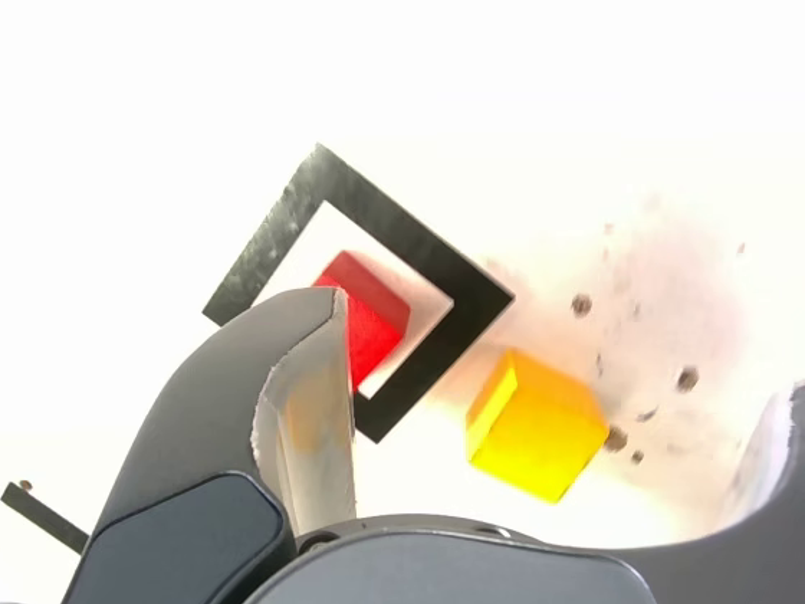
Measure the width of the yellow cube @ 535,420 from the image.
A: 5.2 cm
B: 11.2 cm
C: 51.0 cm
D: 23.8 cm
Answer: A
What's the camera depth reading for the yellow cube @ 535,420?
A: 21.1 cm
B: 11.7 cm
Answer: A
